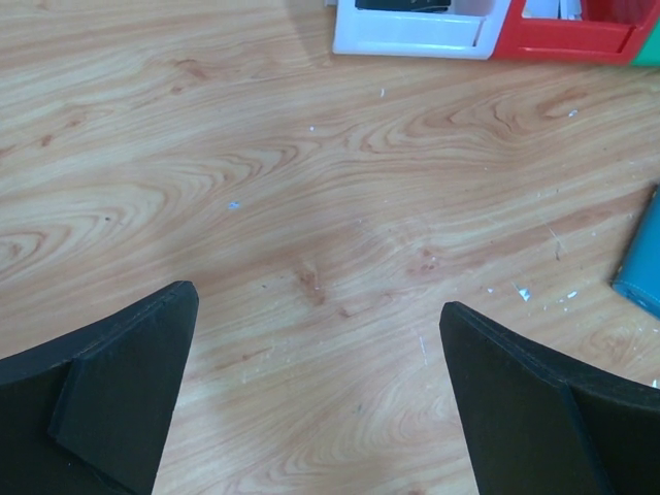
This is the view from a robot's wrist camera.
Query: Along the viewing direction, how far away is the surface at column 593, row 174 (mm)? A rough figure will do. Digits only.
Result: 374
Query: What's the z-distance of the surface at column 9, row 256 from the camera (mm)? A rough figure will do. Digits only.
Result: 286
Query: depth of the surface at column 53, row 458
[mm] A rough figure will do. Digits only.
Result: 75
Query: Hey, which is nearer the camera, the surface at column 636, row 343 or the surface at column 91, row 138?
Result: surface at column 91, row 138
Query: If I'm looking through this camera, how far away is the surface at column 584, row 121 (mm)? A rough figure will do. Digits only.
Result: 379
Query: What's the distance between the surface at column 91, row 138 and the surface at column 53, row 458 (mm)? A rough figure will do. Digits only.
Result: 282
Query: How far back from the lens is the surface at column 243, row 153 (mm)? A rough figure will do. Digits only.
Result: 323
